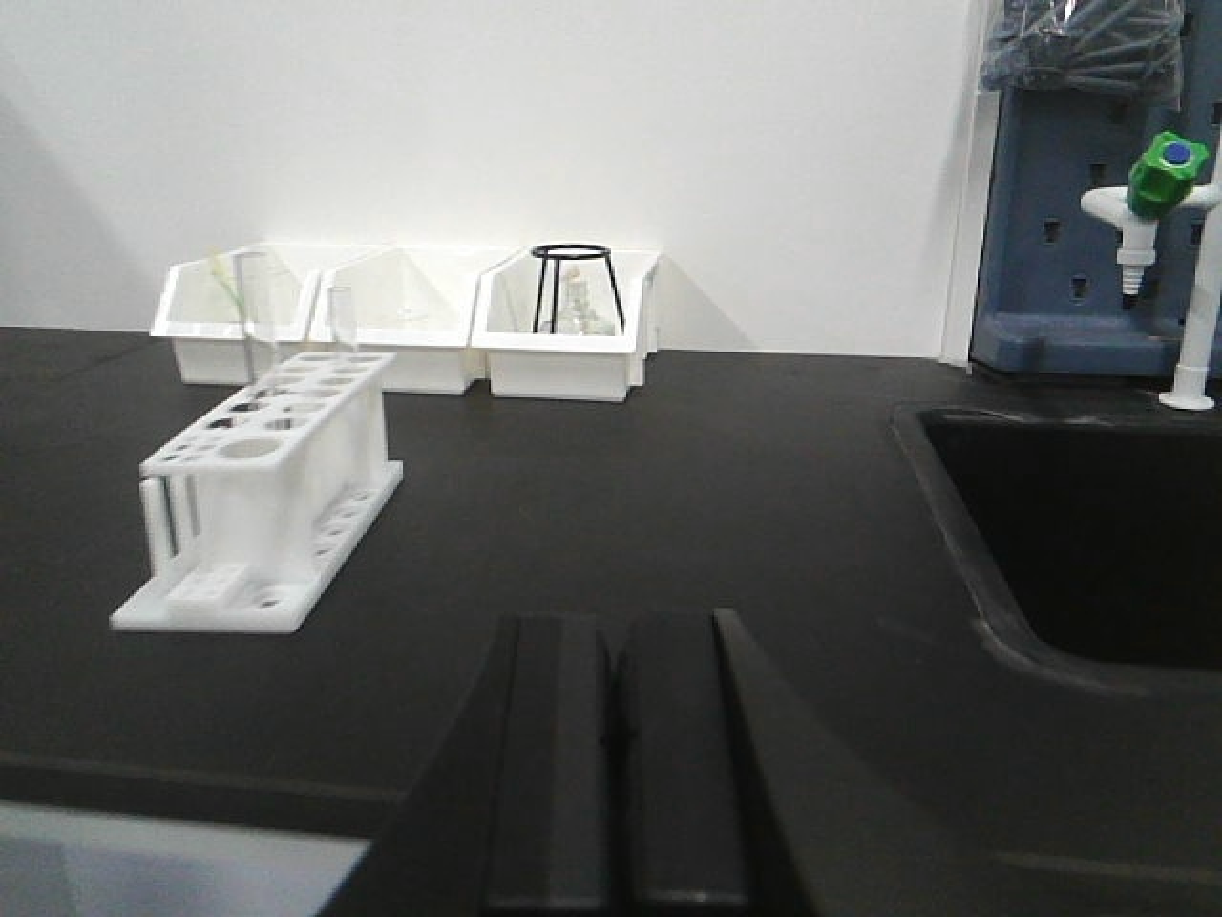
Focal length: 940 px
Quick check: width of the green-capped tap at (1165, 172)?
4.1 cm
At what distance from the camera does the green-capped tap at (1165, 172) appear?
64.5 cm
